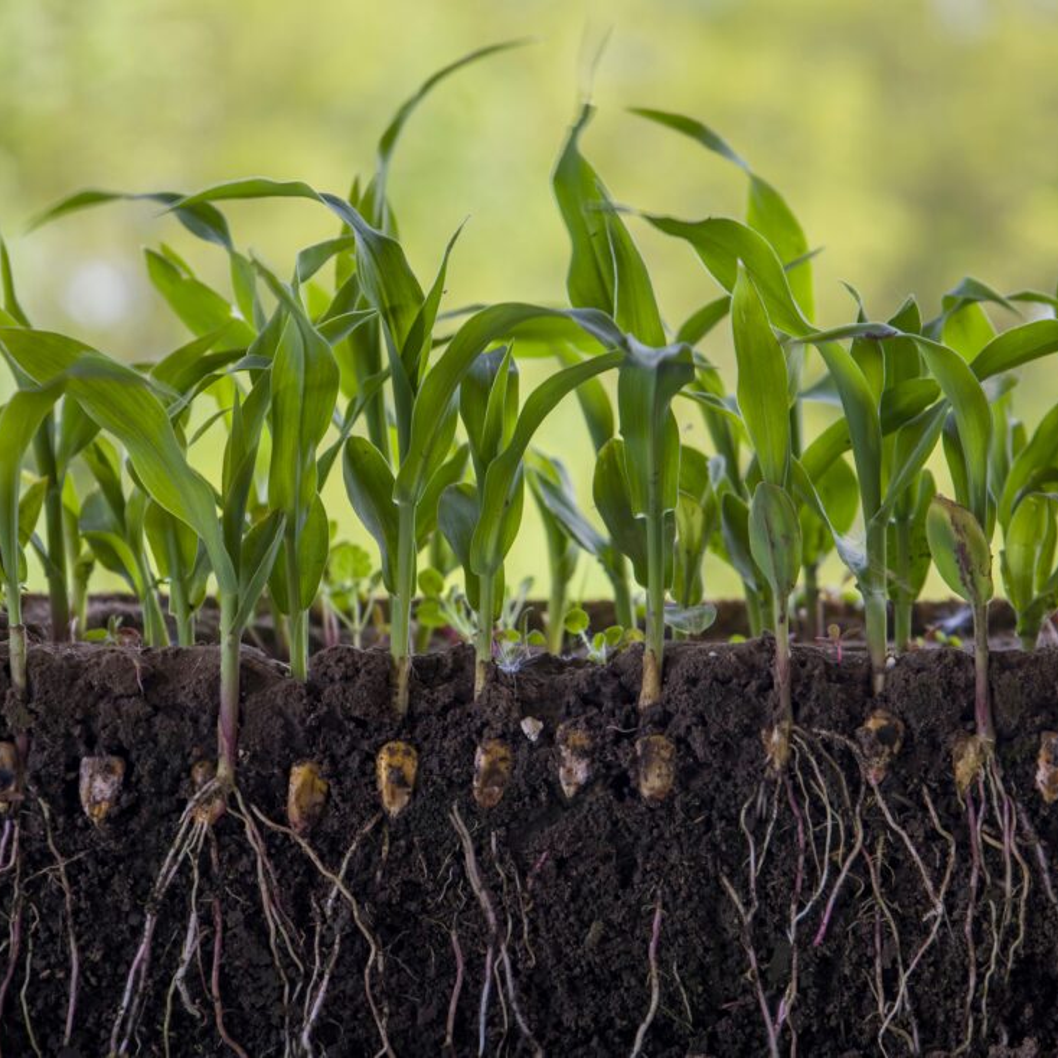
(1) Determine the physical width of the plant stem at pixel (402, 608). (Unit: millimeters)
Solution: 3 mm.
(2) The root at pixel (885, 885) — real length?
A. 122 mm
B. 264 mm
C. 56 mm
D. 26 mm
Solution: C. 56 mm
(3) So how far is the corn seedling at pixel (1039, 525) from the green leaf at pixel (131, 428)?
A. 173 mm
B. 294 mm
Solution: A. 173 mm
